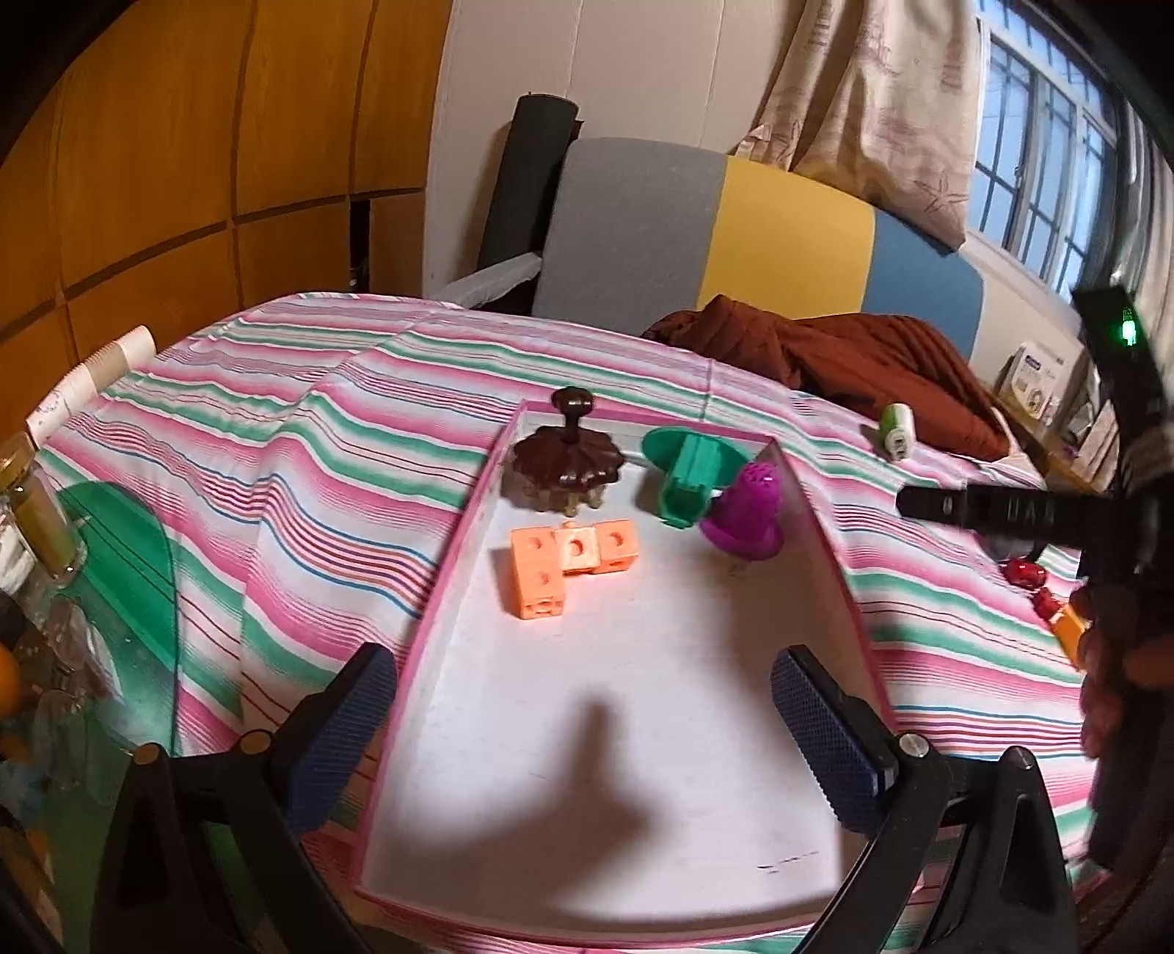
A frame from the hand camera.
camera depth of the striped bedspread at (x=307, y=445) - 0.268 m
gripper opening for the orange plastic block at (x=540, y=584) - 0.021 m
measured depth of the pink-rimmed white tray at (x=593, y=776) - 0.150 m
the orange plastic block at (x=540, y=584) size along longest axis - 0.042 m
